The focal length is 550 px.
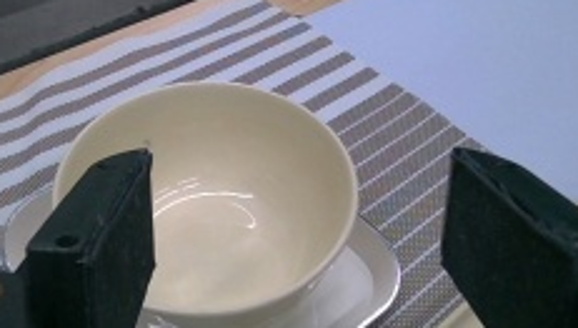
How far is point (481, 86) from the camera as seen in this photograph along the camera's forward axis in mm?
383

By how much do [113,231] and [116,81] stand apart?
300mm

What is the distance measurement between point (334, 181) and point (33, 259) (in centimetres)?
17.5

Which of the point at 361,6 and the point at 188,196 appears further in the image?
the point at 361,6

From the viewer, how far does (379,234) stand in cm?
26.8

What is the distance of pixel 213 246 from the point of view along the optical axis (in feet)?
0.89

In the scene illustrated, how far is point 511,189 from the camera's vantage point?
0.09m

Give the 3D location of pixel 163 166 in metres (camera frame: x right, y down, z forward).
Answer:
(-0.061, 0.001, 0.258)

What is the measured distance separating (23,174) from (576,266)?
29.0cm

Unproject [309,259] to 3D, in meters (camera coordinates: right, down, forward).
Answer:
(0.008, 0.043, 0.246)

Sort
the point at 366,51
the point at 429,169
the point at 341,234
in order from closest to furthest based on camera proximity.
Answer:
the point at 341,234, the point at 429,169, the point at 366,51

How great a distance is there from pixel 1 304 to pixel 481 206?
72 millimetres

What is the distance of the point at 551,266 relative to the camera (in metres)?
0.07

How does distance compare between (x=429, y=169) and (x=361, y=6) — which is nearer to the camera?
(x=429, y=169)

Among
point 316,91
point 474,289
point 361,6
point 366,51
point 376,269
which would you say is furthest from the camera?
point 361,6

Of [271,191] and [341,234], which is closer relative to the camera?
[341,234]

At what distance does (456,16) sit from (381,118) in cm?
14.8

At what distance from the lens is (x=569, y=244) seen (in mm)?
72

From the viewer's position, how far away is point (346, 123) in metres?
0.35

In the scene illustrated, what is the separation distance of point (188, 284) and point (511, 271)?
0.20 metres

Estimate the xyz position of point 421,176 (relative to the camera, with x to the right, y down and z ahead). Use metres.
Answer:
(0.076, 0.007, 0.321)

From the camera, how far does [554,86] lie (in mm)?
390

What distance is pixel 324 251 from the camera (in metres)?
0.22
